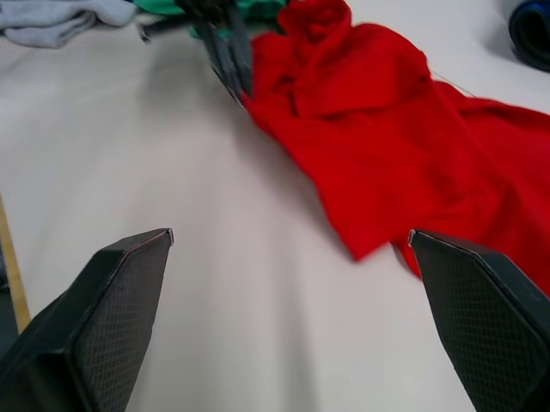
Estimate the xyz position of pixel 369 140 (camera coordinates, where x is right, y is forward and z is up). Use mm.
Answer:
(72, 259, 49)

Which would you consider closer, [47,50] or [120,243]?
[120,243]

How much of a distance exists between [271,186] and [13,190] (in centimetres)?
17.8

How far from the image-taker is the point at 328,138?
0.26 metres

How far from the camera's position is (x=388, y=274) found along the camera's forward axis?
186 mm

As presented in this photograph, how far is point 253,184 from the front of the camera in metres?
0.23

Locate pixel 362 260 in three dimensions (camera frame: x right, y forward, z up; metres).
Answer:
(0.049, 0.191, -0.033)

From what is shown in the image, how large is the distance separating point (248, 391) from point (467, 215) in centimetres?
17.0

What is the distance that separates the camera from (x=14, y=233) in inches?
8.14

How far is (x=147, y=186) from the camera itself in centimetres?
23.0

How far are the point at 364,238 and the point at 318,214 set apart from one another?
3.2 centimetres

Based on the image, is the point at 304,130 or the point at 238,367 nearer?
the point at 238,367

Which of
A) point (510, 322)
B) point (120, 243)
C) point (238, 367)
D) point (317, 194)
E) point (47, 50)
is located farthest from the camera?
point (47, 50)

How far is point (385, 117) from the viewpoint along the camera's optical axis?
0.910 feet

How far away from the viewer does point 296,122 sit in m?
0.26

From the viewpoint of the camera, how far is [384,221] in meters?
0.21

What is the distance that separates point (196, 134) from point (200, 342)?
0.16 metres

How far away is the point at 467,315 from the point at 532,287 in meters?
0.01

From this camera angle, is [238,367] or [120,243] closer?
[120,243]

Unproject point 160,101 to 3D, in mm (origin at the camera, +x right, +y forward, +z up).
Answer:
(-99, 289, 88)

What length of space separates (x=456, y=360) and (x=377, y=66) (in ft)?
0.87

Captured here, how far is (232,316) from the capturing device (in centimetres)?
17.4

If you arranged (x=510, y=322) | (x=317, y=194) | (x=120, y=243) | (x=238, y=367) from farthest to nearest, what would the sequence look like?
1. (x=317, y=194)
2. (x=238, y=367)
3. (x=120, y=243)
4. (x=510, y=322)
